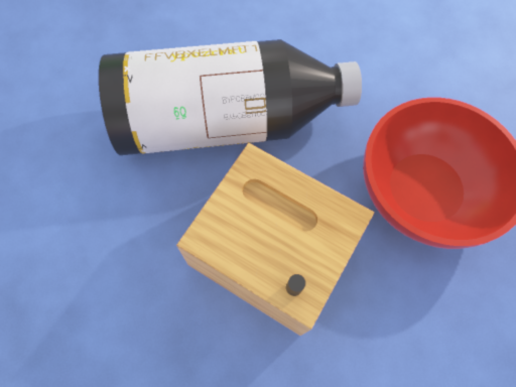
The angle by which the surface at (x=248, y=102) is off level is 44°.
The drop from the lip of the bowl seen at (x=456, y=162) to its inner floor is 3 cm.
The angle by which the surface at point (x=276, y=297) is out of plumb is 90°.
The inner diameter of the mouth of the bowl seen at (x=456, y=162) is 10 cm.
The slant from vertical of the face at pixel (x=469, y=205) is 57°.
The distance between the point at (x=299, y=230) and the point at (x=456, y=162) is 14 cm.
